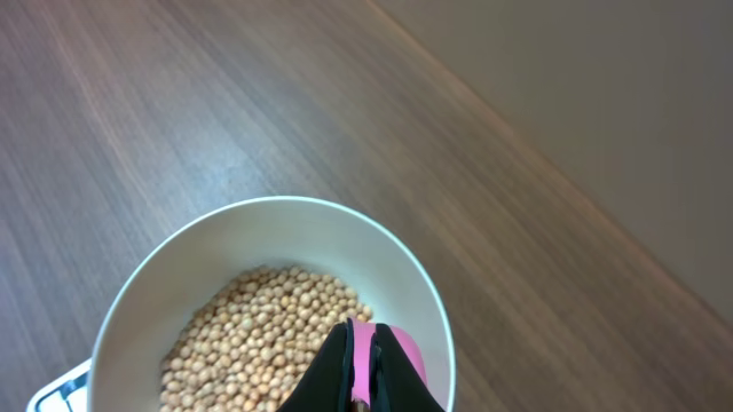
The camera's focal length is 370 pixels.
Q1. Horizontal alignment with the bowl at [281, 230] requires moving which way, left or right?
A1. left

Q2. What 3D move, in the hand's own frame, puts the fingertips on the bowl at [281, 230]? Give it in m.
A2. left: 0.052; down: 0.040; forward: 0.133

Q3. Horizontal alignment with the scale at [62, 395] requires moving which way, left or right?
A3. left

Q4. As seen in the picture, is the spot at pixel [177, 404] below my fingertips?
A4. yes

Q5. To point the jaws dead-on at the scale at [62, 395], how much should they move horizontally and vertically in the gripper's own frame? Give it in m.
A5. left: 0.183; down: 0.127

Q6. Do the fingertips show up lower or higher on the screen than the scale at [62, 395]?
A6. higher

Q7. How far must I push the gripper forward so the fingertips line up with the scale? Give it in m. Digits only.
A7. 0.082

